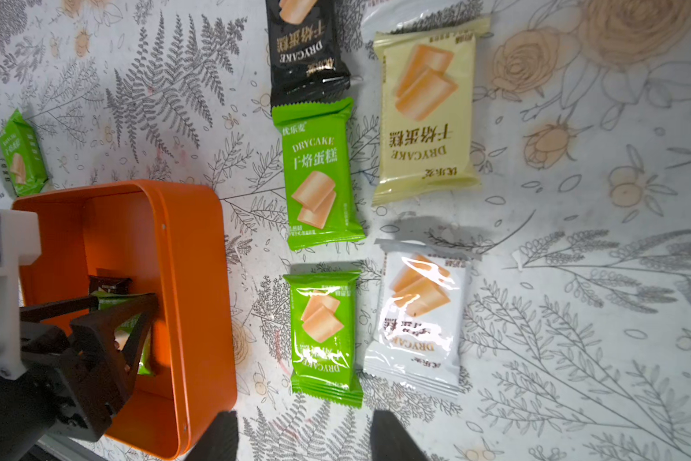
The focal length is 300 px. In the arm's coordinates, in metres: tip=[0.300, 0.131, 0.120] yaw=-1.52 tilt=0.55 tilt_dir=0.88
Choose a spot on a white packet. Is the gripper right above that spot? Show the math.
White packet: at (412, 350)
Where the gripper would land: (374, 326)
Offset right in the picture ≈ 0.025 m
Offset up in the picture ≈ -0.006 m
Picture right, in the arm's axes = (cos(yaw), sin(yaw)) = (cos(-1.52), sin(-1.52)) = (0.051, -0.999)
Picture up, in the arm's axes = (-sin(yaw), cos(yaw)) = (0.999, 0.051)
Move = offset right · picture right + offset up · picture up = 0.025 · (0.051, -0.999) + (-0.006) · (0.999, 0.051) = (-0.005, -0.025) m
New position = tip + move = (0.300, 0.131) + (-0.005, -0.025) = (0.295, 0.106) m
Length of the move = √((-0.005)² + (-0.025)²) = 0.025 m
Lined up (within 0.02 m)? 0.025 ≥ 0.02, so no
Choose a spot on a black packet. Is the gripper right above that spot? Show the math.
Black packet: at (309, 73)
Where the gripper would land: (374, 326)
Offset right in the picture ≈ -0.036 m
Offset up in the picture ≈ 0.142 m
Picture right, in the arm's axes = (cos(yaw), sin(yaw)) = (cos(-1.52), sin(-1.52)) = (0.051, -0.999)
Picture up, in the arm's axes = (-sin(yaw), cos(yaw)) = (0.999, 0.051)
Move = offset right · picture right + offset up · picture up = -0.036 · (0.051, -0.999) + 0.142 · (0.999, 0.051) = (0.140, 0.043) m
New position = tip + move = (0.300, 0.131) + (0.140, 0.043) = (0.440, 0.174) m
Length of the move = √(0.140² + 0.043²) = 0.146 m
Lined up (within 0.02 m)? 0.146 ≥ 0.02, so no
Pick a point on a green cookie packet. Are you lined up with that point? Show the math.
Green cookie packet: at (18, 141)
Where the gripper would land: (374, 326)
Offset right in the picture ≈ -0.375 m
Offset up in the picture ≈ 0.143 m
Picture right, in the arm's axes = (cos(yaw), sin(yaw)) = (cos(-1.52), sin(-1.52)) = (0.051, -0.999)
Picture up, in the arm's axes = (-sin(yaw), cos(yaw)) = (0.999, 0.051)
Move = offset right · picture right + offset up · picture up = -0.375 · (0.051, -0.999) + 0.143 · (0.999, 0.051) = (0.124, 0.382) m
New position = tip + move = (0.300, 0.131) + (0.124, 0.382) = (0.424, 0.513) m
Length of the move = √(0.124² + 0.382²) = 0.402 m
Lined up (within 0.02 m)? 0.402 ≥ 0.02, so no
